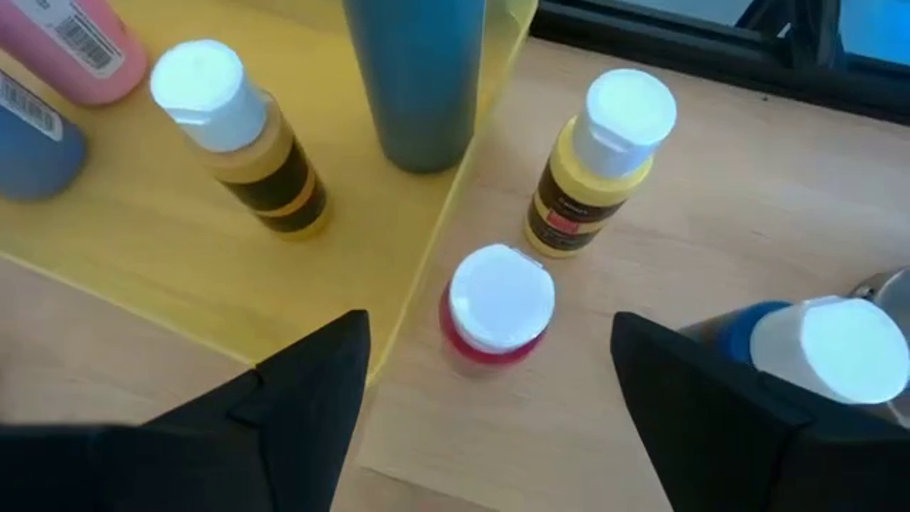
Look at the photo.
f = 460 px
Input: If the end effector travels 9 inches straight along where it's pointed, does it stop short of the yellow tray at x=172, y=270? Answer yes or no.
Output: no
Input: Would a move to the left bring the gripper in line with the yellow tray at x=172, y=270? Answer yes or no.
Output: yes
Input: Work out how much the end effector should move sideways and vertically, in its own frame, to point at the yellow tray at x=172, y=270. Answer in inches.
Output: 5.7 left / 1.2 down
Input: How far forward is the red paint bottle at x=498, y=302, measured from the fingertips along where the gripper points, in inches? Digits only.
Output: 0.4
